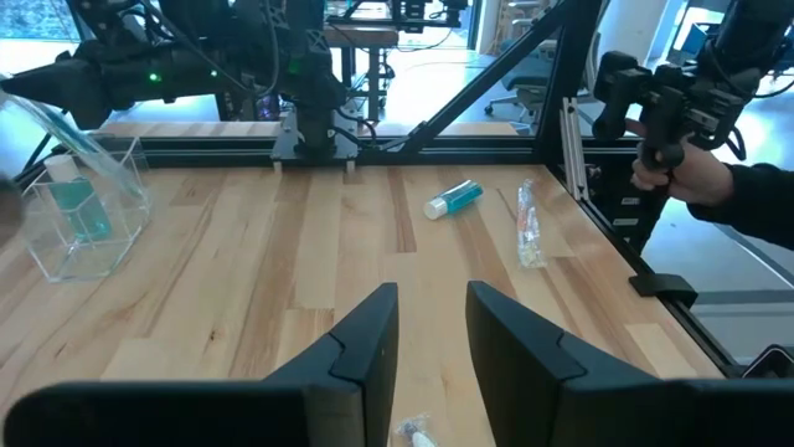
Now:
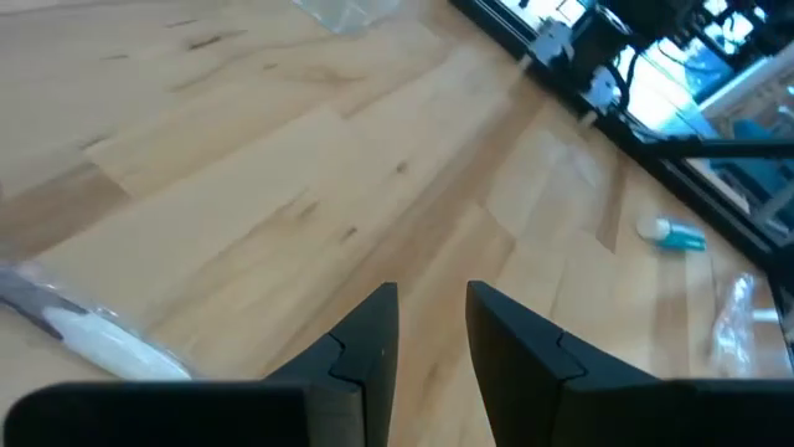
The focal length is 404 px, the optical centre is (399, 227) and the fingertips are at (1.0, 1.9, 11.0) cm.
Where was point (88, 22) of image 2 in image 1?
out of view
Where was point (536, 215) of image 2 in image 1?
[341, 274]
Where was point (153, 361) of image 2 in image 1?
out of view
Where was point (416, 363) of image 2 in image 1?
out of view
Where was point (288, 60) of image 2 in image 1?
[73, 332]
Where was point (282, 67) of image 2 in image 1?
[71, 342]
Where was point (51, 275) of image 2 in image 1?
out of view
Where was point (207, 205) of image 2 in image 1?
out of view
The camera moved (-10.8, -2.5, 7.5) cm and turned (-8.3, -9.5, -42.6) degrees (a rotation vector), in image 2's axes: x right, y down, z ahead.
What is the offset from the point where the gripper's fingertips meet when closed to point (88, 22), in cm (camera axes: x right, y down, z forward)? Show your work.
Match in image 1: out of view, so can't triangulate
Depth ≈ 23.4 cm
Right of the camera ≈ -18.3 cm
Down from the camera ≈ -12.0 cm
Offset = (right, down, depth) - fingertips = (-18.3, -12.0, 23.4) - (1.0, 1.9, 11.0) = (-19.3, -13.9, 12.4) cm
Between the fingers? no
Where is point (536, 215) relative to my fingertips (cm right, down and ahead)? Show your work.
Match in image 1: (341, 274)
Lens distortion: small
With the camera's turn undone = (341, 274) rotated by (8.3, 9.5, 42.6) degrees = (407, 193)
Shift in x = 407 - 536 = -129 px
Pixels from centre = 407 - 399 = 8 px
Depth = (focal length × move right - pixels from centre × move ahead) / shift = (404 × (-10.8) - 8 × 7.5) / (-129) = (-4363.2 - 60) / (-129) = -4423.2 / (-129) = 34.3 cm
Right of the camera = (x - centre x) × depth / focal length = (536 - 399) × 34.3 / 404 = 11.6 cm
Down from the camera = (y - centre y) × depth / focal length = (215 - 227) × 34.3 / 404 = -1.0 cm
Offset = (right, down, depth) - fingertips = (11.6, -1.0, 34.3) - (1.0, 1.9, 11.0) = (10.6, -2.9, 23.3) cm
Between the fingers? no
